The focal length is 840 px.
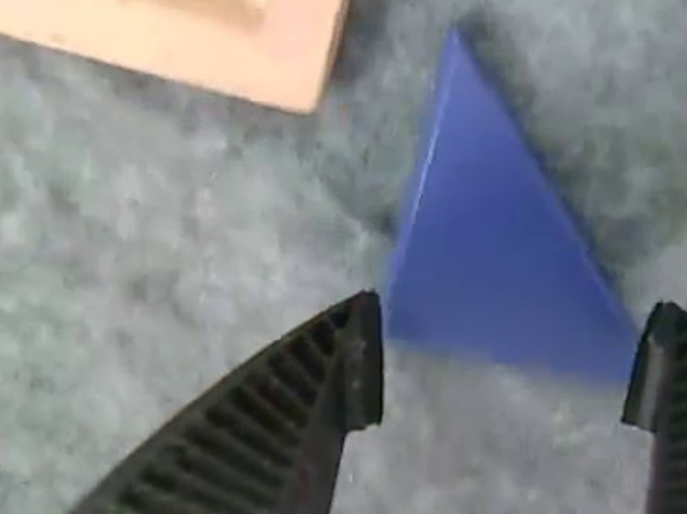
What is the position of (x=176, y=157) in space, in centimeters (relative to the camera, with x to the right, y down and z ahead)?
(-2.6, -1.6, 13.7)

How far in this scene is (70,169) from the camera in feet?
0.460

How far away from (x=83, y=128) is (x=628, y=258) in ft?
0.294

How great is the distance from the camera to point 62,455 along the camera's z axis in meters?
0.168

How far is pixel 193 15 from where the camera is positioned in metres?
0.117

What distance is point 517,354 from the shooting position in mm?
138

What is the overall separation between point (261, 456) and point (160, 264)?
0.057 m

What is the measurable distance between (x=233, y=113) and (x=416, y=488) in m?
0.079

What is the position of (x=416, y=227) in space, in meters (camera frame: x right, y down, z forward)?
(0.011, -0.005, 0.130)

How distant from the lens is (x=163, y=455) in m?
0.098

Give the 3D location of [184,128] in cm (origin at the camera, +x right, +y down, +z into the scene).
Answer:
(-2.5, -2.0, 13.5)

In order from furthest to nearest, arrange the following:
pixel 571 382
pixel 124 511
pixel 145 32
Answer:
pixel 571 382 → pixel 145 32 → pixel 124 511

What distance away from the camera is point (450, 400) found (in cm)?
15.3

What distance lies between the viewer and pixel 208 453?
9.8cm

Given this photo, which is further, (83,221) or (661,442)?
(83,221)

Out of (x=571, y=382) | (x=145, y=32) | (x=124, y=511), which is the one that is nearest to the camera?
(x=124, y=511)

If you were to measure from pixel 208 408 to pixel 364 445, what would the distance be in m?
0.061

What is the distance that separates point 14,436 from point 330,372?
0.082 meters

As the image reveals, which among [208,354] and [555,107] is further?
[208,354]

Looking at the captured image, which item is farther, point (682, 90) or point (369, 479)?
point (369, 479)

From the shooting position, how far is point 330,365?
114 millimetres

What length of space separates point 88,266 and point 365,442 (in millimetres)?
58

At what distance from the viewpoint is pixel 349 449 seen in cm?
16.0
